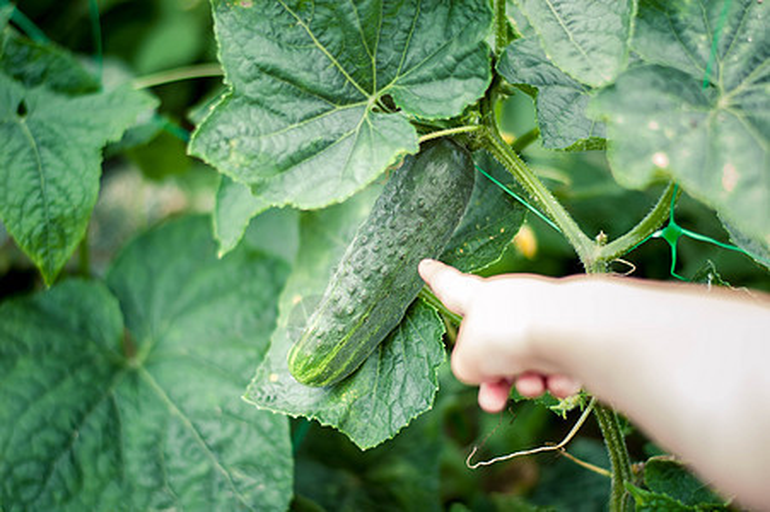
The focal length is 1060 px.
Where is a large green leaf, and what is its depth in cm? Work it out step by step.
Pixel: (379, 376)
Edges: (308, 212), (376, 444)
Apparent size = sqrt((376 - 308)**2 + (444 - 212)**2) = 242 px
Actual size ~ 10.1 cm
Distance = focal length * actual size / apparent size = 1060 * 10.1 / 242 = 44.2 cm
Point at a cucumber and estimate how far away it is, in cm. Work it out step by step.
Pixel: (385, 263)
Edges: (308, 384), (460, 145)
Apparent size = sqrt((460 - 308)**2 + (384 - 145)**2) = 283 px
Actual size ~ 11.2 cm
Distance = focal length * actual size / apparent size = 1060 * 11.2 / 283 = 42.0 cm
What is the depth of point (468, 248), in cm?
46.8
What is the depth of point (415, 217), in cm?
41.4
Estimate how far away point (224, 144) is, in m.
0.394
